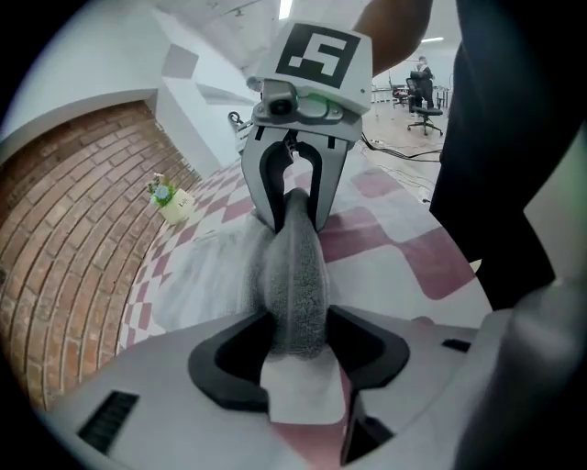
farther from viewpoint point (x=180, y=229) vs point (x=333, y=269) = Point (x=180, y=229).
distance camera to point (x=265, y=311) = 0.088 m.
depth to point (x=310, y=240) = 0.115 m.
